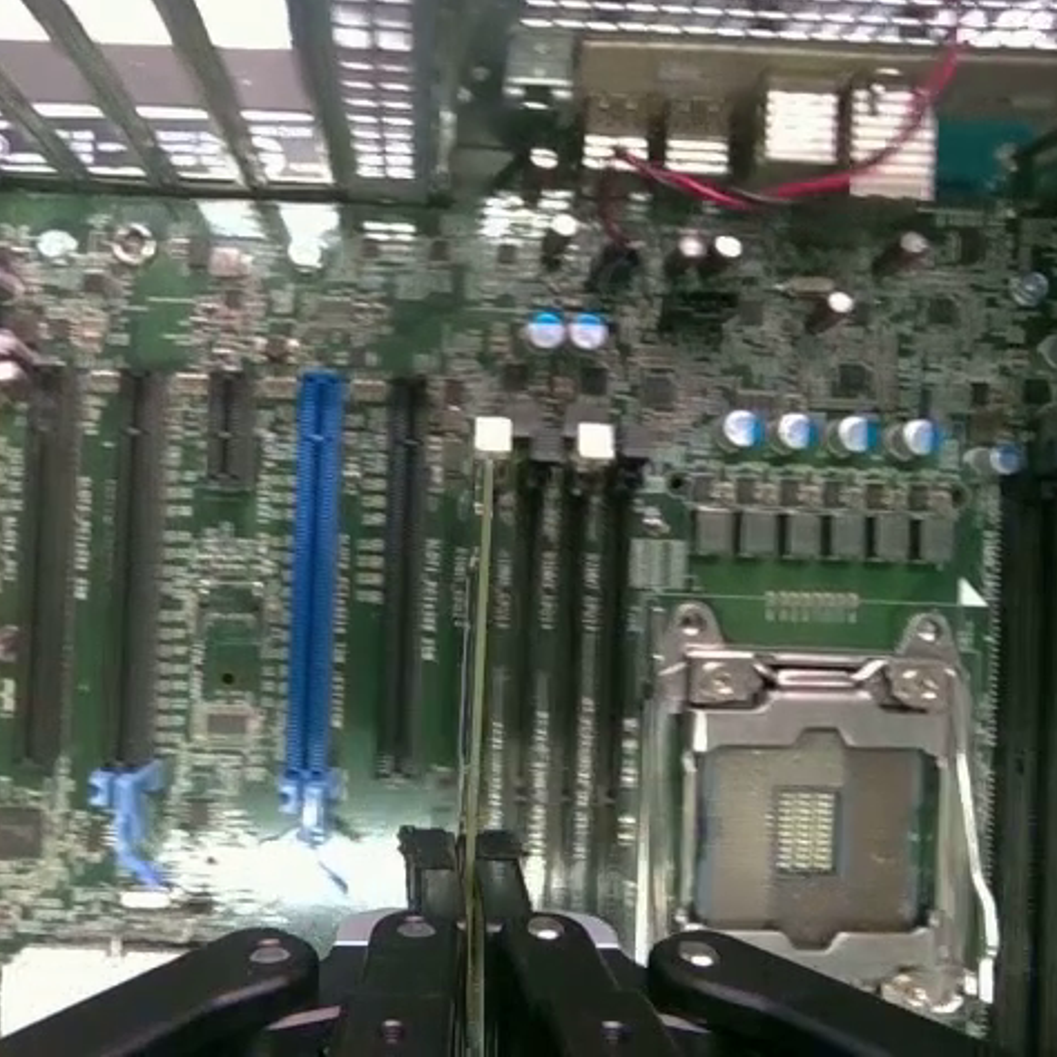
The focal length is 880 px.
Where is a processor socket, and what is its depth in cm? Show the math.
Position in the image: (812, 812)
Edges: (657, 797), (973, 805)
Size in pixels = √((973 − 657)² + (805 − 797)²) = 316 px
Real size ≈ 7.3 cm
Distance from the camera = focal length × real size / size in pixels = 880 × 7.3 / 316 = 20.3 cm
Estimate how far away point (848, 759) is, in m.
0.20
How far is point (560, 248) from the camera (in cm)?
20.1
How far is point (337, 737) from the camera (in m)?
0.20
